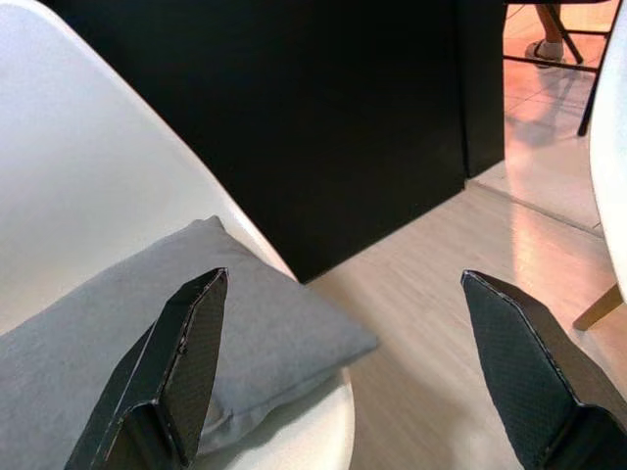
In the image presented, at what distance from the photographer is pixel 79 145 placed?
0.45 m

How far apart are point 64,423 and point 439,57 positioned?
931mm

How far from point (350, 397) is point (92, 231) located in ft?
1.20

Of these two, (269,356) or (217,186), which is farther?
(217,186)

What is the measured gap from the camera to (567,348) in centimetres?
7.5

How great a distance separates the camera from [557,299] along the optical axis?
77.7 centimetres

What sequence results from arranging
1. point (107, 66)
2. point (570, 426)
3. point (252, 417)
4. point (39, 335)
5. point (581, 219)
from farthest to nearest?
point (581, 219)
point (107, 66)
point (39, 335)
point (252, 417)
point (570, 426)

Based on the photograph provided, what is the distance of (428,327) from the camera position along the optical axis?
823 millimetres

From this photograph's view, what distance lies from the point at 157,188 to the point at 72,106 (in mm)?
125

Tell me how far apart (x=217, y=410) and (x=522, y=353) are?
235mm

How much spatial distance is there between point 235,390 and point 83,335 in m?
0.14

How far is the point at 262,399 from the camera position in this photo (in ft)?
0.90

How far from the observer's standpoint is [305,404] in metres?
0.32

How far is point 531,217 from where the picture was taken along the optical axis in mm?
955

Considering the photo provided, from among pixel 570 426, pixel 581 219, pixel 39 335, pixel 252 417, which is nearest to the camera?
pixel 570 426

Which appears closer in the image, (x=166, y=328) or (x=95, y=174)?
(x=166, y=328)

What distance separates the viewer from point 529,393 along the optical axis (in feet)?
0.25

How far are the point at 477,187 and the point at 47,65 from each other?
1.01 metres

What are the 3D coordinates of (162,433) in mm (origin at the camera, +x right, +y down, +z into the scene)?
(-26, 35, 70)

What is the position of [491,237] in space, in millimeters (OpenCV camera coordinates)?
(427, 13, 951)

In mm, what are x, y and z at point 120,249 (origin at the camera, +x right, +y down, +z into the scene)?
(-240, 22, 499)

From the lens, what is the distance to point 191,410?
3.09 inches

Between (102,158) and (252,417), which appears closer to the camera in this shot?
(252,417)
